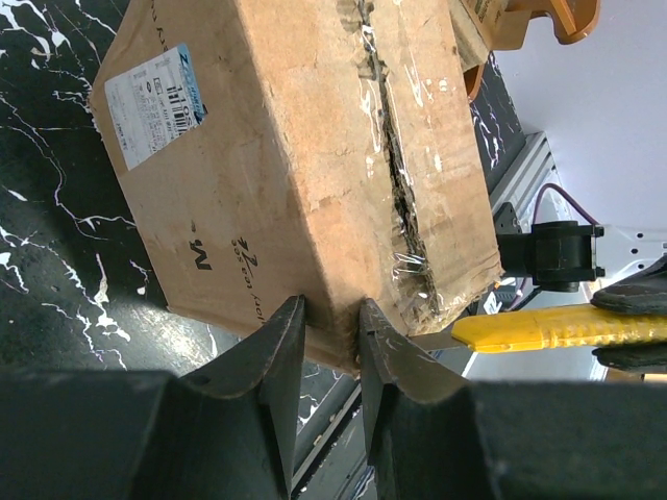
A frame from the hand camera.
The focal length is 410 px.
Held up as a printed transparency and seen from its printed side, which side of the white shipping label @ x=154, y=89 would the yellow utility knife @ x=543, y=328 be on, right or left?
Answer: Right
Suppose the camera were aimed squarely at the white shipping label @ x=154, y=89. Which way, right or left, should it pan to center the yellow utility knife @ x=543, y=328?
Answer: Right
